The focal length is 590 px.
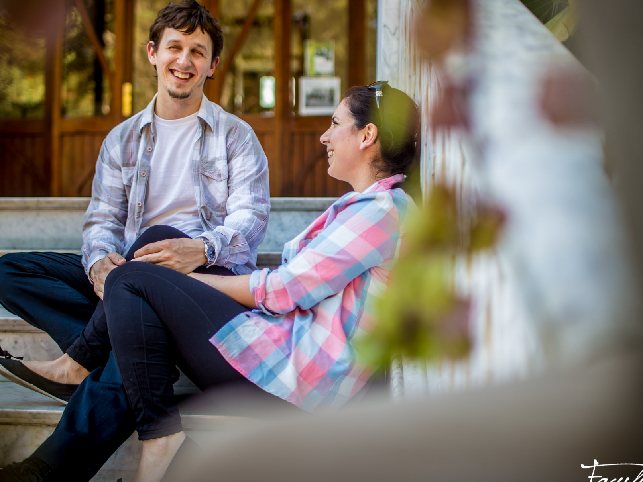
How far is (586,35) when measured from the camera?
364mm

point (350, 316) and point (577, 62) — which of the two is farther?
point (350, 316)

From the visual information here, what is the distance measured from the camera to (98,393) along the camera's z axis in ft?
4.88

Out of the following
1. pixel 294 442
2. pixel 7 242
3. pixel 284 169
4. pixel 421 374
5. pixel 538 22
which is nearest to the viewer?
pixel 294 442

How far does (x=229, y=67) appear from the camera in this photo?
460 cm

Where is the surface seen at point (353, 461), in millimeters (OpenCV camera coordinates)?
(19, 136, 362)

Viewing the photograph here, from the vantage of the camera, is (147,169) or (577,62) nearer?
(577,62)

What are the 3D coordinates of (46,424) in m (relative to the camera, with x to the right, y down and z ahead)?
(-0.79, 0.52, 1.65)

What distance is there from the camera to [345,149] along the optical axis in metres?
1.71

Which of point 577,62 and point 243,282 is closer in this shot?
point 577,62

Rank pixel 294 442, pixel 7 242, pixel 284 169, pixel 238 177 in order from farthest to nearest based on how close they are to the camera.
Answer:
pixel 284 169 → pixel 7 242 → pixel 238 177 → pixel 294 442

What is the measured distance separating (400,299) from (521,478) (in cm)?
14

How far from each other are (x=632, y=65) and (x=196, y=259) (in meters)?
1.46

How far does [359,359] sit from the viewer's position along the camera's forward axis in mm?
521

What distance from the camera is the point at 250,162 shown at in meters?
2.03

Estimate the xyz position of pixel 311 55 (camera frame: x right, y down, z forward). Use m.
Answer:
(-0.08, -1.44, 4.54)

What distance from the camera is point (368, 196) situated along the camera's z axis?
150 centimetres

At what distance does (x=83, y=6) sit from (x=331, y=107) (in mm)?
2129

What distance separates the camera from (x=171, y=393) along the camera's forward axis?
1.45 meters

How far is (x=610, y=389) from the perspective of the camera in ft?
1.20

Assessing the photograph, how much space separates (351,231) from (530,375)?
3.44 feet

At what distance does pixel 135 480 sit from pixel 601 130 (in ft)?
4.64

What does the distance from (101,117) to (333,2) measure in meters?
2.02
